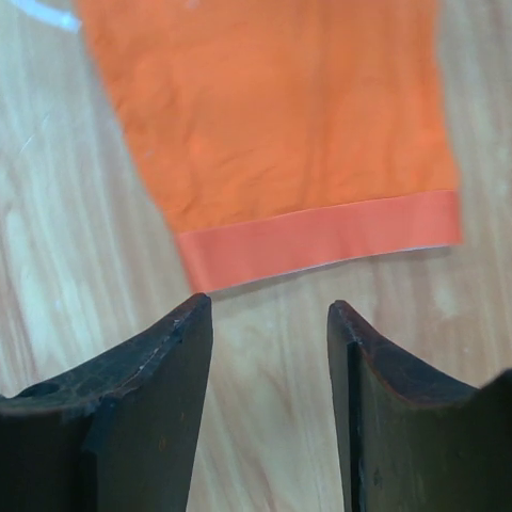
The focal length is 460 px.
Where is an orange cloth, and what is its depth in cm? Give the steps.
Location: (273, 93)
Edges: (129, 147), (441, 111)
Size in the image = √((441 - 129)² + (147 - 111)²) = 314 px
Actual size ≈ 17.7 cm
Distance = focal length · actual size / size in the image = 460 · 17.7 / 314 = 25.9 cm
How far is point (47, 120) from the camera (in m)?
0.223
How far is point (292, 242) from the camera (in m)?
0.241
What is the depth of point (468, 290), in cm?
27.9
